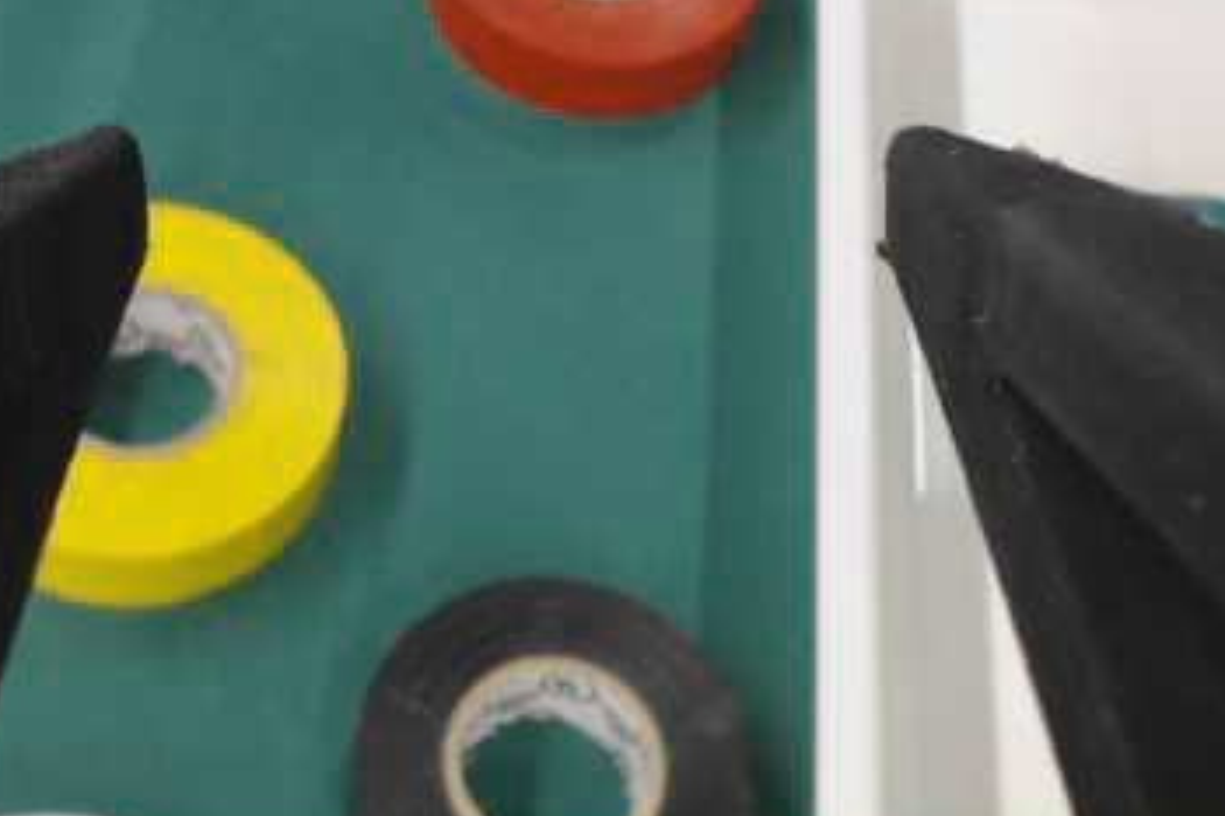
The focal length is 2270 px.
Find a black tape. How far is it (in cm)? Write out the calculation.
Pixel: (498, 632)
Endpoints: (367, 708), (741, 712)
Size in pixels = sqrt((741 - 367)**2 + (712 - 708)**2) = 374 px
True size ~ 6.2 cm
Depth = focal length * true size / size in pixels = 2270 * 6.2 / 374 = 37.6 cm
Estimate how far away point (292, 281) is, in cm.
41.7
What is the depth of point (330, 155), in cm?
45.5
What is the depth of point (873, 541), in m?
0.376
